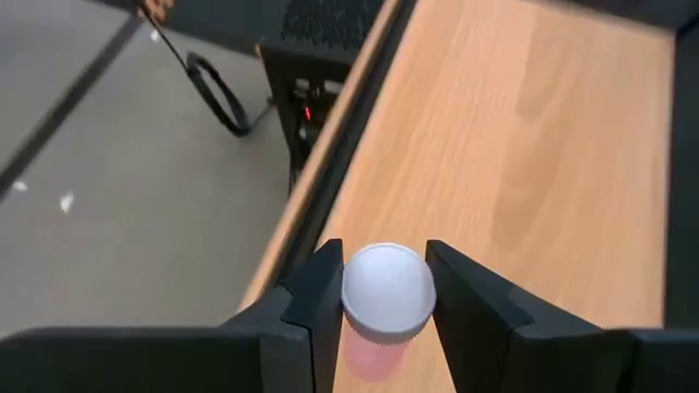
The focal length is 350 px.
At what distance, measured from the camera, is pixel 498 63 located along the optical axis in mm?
260

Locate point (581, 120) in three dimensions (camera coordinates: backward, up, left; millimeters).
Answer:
(-245, 56, -160)

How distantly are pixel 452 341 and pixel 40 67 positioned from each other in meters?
1.82

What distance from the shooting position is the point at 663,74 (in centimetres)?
26.2

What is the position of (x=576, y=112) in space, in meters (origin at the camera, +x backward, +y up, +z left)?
(-0.247, 0.061, -0.158)

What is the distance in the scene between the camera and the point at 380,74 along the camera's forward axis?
25.5 cm

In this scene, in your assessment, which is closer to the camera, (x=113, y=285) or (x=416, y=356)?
(x=416, y=356)

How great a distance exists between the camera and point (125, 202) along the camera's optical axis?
114.9cm

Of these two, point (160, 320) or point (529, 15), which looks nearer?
point (529, 15)

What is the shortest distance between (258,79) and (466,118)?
124.4 cm

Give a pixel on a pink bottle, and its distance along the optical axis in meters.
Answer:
[387, 295], 0.084 meters

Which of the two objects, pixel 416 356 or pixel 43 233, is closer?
pixel 416 356

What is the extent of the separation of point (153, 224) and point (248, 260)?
335 mm

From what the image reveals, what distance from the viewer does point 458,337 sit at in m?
0.08

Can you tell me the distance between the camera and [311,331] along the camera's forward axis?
6.2 centimetres

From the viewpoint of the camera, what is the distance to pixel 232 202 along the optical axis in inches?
45.58

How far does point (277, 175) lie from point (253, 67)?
0.47 metres

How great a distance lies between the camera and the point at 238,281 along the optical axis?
1.07m
